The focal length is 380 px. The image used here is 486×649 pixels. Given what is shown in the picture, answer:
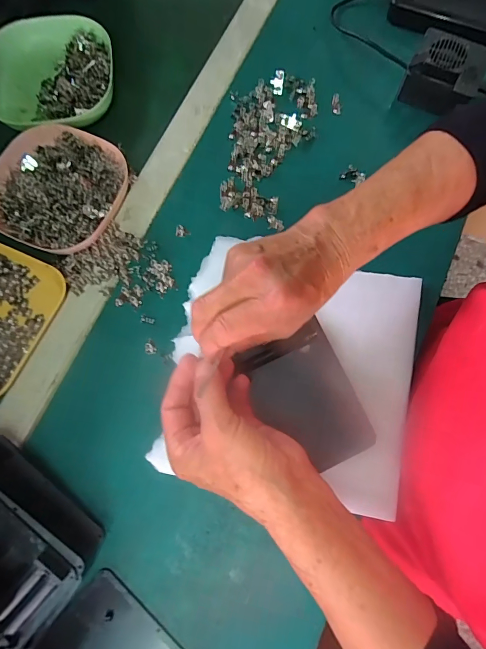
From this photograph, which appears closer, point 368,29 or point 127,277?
point 127,277

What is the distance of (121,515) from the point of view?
0.322m

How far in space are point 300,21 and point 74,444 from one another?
1.781 ft

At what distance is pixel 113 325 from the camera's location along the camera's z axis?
0.375 meters

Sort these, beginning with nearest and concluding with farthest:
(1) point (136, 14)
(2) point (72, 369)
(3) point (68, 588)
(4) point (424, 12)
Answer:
(3) point (68, 588) < (2) point (72, 369) < (4) point (424, 12) < (1) point (136, 14)

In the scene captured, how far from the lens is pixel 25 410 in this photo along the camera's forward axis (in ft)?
1.143

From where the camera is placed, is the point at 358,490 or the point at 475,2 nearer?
the point at 358,490

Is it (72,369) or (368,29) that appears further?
(368,29)

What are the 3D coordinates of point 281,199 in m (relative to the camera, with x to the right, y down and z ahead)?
(0.042, -0.132, 0.412)

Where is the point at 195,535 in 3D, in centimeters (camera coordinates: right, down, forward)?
(-4.1, 18.3, 31.5)

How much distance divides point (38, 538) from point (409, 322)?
0.361 metres

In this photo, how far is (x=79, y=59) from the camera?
45.7 cm

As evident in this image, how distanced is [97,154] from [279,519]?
40.5cm

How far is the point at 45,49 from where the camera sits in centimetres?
47.4

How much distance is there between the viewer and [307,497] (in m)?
0.221

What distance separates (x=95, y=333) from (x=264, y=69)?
354mm

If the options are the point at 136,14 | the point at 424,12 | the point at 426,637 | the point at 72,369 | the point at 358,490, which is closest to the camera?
the point at 426,637

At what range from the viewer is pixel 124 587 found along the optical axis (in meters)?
0.302

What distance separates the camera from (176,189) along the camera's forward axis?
419 millimetres

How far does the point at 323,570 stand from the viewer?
0.208m

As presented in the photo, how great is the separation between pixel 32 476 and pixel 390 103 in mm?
527

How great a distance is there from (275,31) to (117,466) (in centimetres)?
52.3

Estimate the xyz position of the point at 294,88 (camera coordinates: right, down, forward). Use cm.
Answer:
(5.9, -26.7, 44.7)
